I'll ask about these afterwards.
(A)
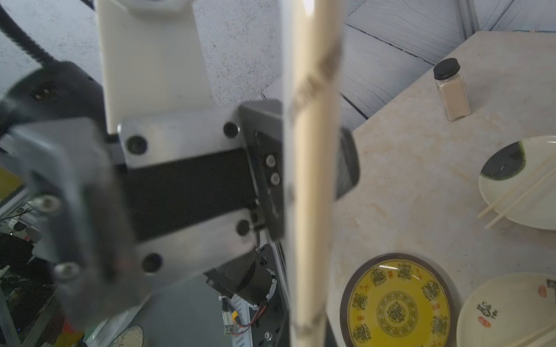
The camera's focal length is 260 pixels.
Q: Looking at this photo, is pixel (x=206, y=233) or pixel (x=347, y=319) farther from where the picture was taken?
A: Pixel (x=347, y=319)
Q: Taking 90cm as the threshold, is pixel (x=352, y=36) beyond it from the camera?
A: No
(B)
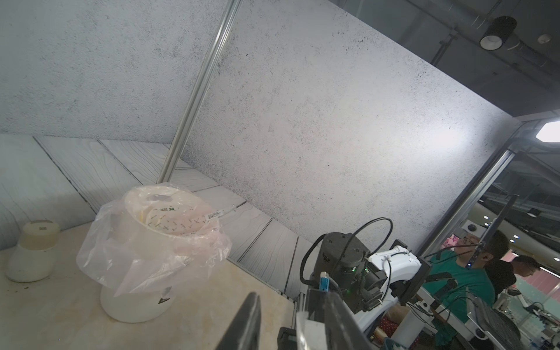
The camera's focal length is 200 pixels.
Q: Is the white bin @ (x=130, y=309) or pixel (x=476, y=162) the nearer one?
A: The white bin @ (x=130, y=309)
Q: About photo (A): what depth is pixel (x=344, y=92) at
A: 66.1cm
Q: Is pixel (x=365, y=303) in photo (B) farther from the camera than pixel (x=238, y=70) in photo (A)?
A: No
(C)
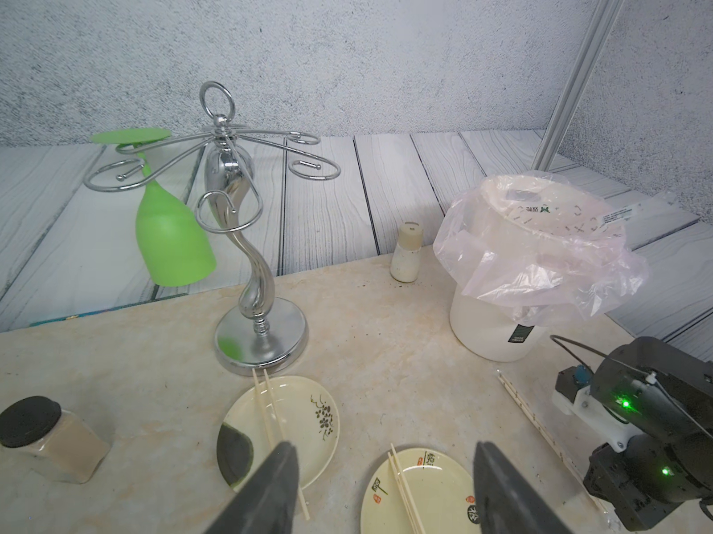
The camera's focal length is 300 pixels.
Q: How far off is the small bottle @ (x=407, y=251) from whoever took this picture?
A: 59.9cm
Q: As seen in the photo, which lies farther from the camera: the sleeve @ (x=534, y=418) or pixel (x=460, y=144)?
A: Pixel (x=460, y=144)
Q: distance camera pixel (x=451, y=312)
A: 55.0cm
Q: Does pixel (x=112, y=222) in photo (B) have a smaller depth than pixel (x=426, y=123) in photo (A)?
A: Yes
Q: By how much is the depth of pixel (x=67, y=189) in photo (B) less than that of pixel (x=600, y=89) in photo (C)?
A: 13.7cm
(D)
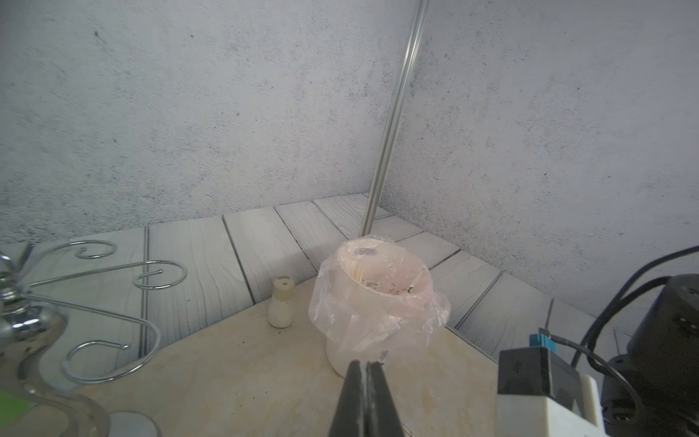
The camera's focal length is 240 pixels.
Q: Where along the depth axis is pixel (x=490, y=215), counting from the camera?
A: 67.4cm
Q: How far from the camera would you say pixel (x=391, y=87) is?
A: 73.6cm
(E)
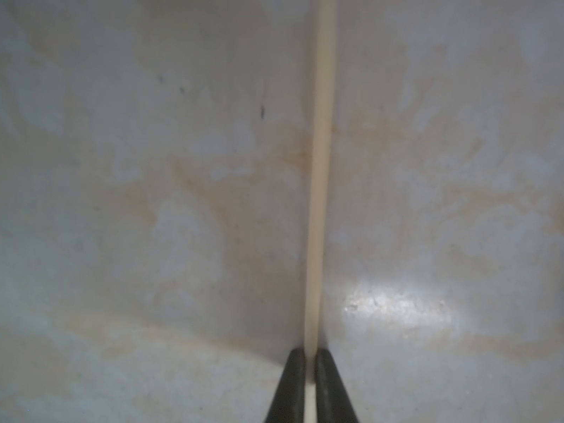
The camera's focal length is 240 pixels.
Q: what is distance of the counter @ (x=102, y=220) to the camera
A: 7.9cm
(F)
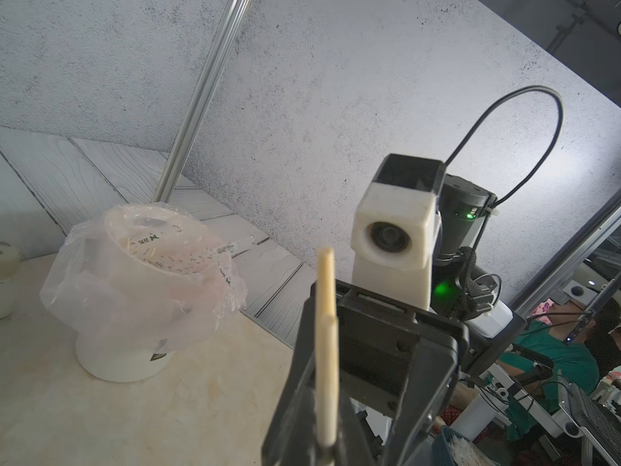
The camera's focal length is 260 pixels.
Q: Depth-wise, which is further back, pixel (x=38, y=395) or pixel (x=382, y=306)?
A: Pixel (x=38, y=395)
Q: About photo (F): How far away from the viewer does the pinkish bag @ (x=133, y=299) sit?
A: 34.0cm
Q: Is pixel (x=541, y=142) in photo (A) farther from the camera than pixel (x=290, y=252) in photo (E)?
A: Yes
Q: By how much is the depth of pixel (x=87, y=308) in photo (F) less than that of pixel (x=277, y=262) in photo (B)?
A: 50.0cm
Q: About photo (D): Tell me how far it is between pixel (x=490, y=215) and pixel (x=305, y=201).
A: 50.8cm
